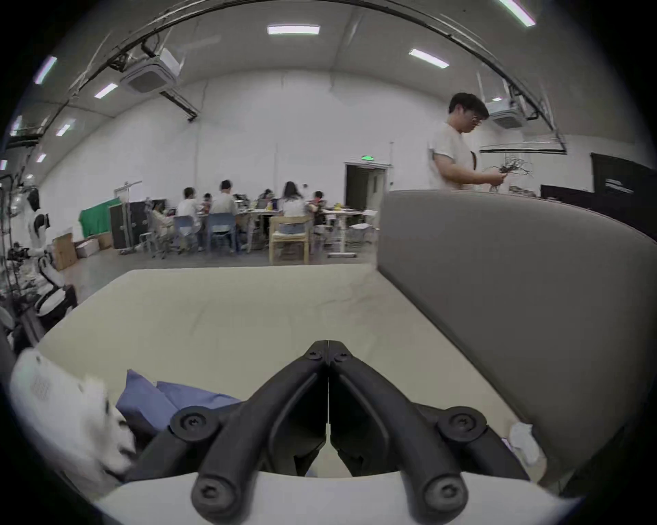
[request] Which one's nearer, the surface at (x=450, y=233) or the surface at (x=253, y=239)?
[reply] The surface at (x=450, y=233) is nearer.
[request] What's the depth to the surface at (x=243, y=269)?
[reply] About 4.0 feet.
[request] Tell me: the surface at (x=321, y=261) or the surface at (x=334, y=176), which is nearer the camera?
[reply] The surface at (x=321, y=261) sits closer.
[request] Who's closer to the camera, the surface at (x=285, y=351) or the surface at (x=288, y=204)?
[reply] The surface at (x=285, y=351) is nearer.
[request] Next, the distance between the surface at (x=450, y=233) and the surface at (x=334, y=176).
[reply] About 18.7 feet, straight-line.
